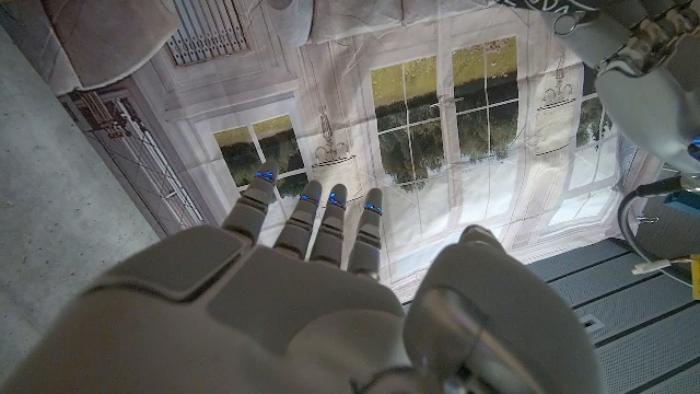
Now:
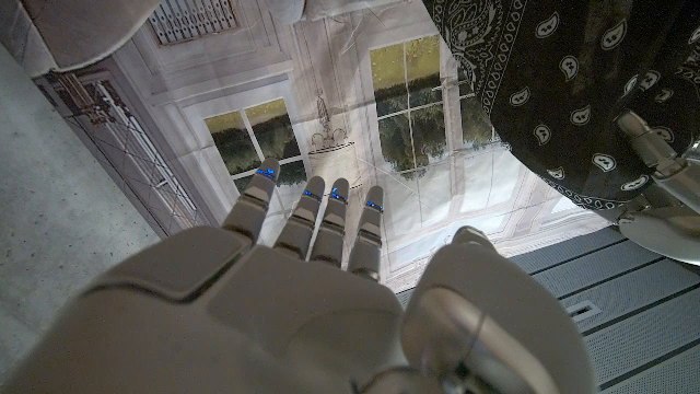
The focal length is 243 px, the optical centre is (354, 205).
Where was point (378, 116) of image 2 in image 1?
[379, 131]
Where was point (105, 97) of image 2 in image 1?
[123, 114]
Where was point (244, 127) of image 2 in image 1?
[251, 141]
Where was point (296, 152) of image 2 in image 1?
[300, 165]
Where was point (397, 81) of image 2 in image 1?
[397, 98]
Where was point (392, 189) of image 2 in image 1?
[392, 201]
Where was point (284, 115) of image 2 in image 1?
[290, 130]
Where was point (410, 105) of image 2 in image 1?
[409, 121]
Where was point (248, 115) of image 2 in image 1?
[255, 130]
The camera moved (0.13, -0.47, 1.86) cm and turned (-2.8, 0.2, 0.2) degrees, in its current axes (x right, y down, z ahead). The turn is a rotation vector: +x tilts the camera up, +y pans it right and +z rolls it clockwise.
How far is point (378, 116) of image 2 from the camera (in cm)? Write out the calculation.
Same point in image 1: (379, 131)
Lens distortion: small
With the camera's turn undone = (379, 131) rotated by (2.8, -0.2, -0.2) degrees = (378, 118)
Parallax in y = 118 - 116 = 2 px, too small to triangulate
Depth ≈ 54.7 cm
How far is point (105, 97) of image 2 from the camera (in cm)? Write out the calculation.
Same point in image 1: (123, 114)
Lens distortion: small, but non-square pixels can throw off triangulation
Depth ≈ 41.6 cm
